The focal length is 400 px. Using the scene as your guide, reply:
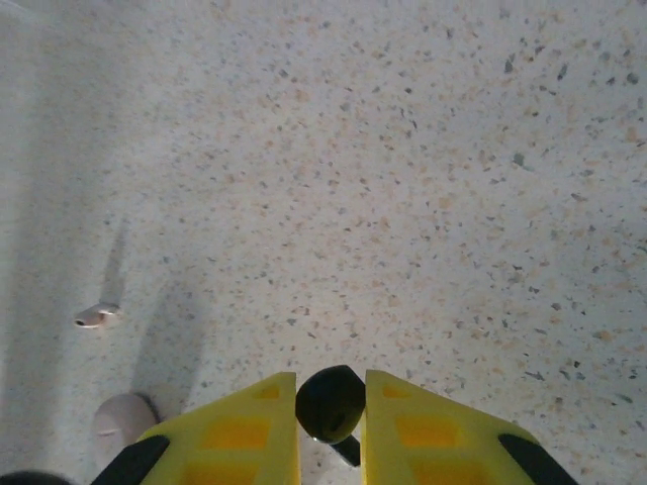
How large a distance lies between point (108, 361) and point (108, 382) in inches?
0.56

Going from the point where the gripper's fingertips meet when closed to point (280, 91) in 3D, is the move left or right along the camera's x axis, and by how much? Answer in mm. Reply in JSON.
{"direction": "left", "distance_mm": 22}

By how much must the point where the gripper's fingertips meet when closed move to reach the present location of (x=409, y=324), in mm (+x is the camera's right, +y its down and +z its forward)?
(30, -6, 53)

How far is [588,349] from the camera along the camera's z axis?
11.5 cm

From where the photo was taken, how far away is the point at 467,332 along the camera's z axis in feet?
0.441

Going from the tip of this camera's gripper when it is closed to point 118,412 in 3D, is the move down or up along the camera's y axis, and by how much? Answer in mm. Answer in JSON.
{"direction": "down", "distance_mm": 60}

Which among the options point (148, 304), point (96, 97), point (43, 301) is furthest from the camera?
point (43, 301)

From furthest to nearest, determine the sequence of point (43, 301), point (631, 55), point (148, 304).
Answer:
point (43, 301), point (148, 304), point (631, 55)

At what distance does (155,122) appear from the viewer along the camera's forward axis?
0.785 feet

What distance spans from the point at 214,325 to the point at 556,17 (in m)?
0.191

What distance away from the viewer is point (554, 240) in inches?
4.74

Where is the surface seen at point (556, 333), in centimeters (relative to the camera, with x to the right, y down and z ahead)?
(7.1, 2.7, 12.0)

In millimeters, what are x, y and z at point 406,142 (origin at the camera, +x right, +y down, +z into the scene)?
(31, -39, 148)

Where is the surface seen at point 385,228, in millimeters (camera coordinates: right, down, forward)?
(23, -7, 152)

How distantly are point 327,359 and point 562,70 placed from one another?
0.133 metres

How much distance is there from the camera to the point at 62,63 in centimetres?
31.3

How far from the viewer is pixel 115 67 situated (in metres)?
0.267

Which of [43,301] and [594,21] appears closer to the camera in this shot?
[594,21]

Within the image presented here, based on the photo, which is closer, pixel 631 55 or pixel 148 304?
pixel 631 55

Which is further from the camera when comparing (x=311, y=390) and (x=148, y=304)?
(x=148, y=304)

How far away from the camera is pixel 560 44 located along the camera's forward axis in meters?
0.121

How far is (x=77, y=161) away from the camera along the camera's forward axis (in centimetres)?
29.5

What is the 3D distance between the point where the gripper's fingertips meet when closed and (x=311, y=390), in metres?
0.011

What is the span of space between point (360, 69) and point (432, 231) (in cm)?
7.3

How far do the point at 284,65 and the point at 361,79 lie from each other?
44mm

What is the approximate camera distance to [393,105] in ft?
0.497

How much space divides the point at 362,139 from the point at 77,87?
0.258 meters
